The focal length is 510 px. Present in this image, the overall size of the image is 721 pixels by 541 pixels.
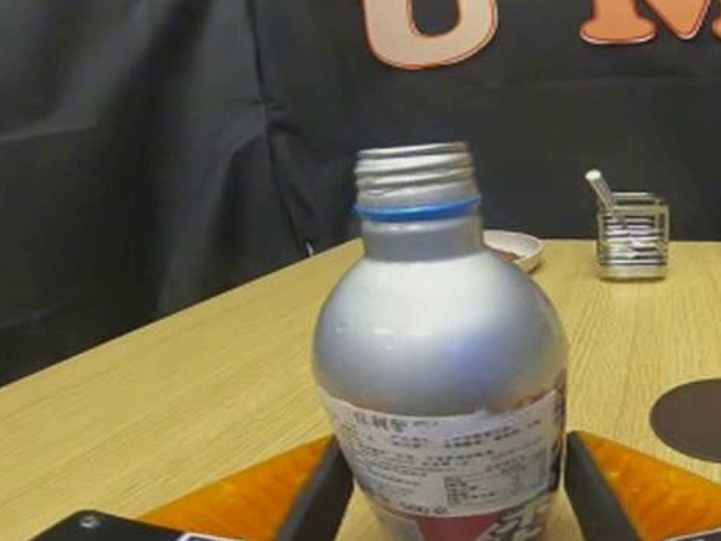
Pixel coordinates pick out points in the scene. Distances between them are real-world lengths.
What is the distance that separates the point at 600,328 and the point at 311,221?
942 millimetres

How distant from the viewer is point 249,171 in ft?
3.978

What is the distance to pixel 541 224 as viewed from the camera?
3.012ft

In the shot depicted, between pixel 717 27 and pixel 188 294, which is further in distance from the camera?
pixel 188 294

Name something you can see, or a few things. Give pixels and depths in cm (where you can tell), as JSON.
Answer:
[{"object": "small clear holder", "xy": [633, 233]}, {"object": "light wooden counter", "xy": [181, 418], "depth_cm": 35.9}, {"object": "small dish", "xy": [515, 247]}, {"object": "bottle", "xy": [442, 372], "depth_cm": 11.1}]

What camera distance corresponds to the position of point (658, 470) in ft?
0.352

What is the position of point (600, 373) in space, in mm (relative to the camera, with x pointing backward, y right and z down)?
(-345, 178, 91)

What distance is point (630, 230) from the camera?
1.684 ft

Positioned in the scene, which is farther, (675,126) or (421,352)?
(675,126)

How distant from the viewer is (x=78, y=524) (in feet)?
0.264

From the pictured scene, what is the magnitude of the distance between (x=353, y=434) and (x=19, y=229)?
978 millimetres

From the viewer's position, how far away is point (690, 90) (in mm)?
646

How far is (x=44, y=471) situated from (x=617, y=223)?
0.619 meters

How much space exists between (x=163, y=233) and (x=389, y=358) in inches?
42.25

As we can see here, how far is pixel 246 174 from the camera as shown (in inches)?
47.63

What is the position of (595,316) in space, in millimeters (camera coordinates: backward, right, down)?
(-454, 226, 52)

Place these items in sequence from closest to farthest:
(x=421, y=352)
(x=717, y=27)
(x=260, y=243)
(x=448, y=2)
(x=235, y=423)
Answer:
(x=421, y=352), (x=235, y=423), (x=717, y=27), (x=448, y=2), (x=260, y=243)

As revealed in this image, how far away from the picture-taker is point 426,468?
121mm
